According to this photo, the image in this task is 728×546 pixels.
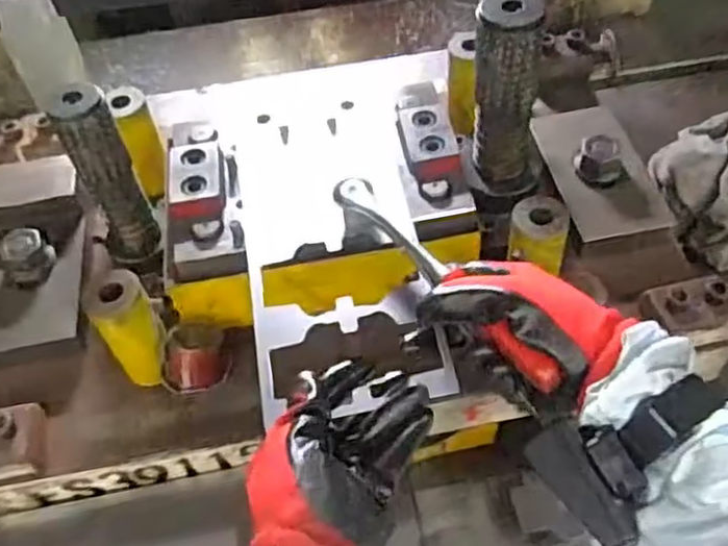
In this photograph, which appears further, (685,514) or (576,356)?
(576,356)

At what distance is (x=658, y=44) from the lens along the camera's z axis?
1.020 m

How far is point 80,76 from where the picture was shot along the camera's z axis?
1227 millimetres

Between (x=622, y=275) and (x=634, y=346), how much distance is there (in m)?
0.272

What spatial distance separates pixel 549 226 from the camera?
0.517m

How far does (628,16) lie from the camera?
1029 millimetres

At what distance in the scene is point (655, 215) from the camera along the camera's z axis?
61.1 centimetres

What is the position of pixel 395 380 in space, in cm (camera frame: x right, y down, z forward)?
(2.0, 6.8, 47.0)

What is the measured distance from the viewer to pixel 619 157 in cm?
63.4

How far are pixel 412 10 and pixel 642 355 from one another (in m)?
1.168

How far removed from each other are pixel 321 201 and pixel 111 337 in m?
0.177

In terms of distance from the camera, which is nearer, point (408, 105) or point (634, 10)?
point (408, 105)

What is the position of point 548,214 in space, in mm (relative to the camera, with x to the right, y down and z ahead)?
(130, -42, 526)

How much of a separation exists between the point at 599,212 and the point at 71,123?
408 millimetres

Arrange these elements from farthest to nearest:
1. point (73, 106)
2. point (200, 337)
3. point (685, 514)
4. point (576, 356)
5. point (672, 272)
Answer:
point (672, 272)
point (200, 337)
point (73, 106)
point (576, 356)
point (685, 514)

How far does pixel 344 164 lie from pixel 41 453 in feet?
1.001

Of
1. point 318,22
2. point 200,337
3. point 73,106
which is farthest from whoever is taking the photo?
point 318,22

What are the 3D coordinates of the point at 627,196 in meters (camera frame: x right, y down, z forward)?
(0.223, -0.065, 0.626)

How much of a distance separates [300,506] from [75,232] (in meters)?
0.378

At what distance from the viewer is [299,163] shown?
590mm

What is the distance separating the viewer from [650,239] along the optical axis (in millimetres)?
622

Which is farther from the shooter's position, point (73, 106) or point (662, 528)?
point (73, 106)

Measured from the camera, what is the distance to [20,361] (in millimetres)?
608
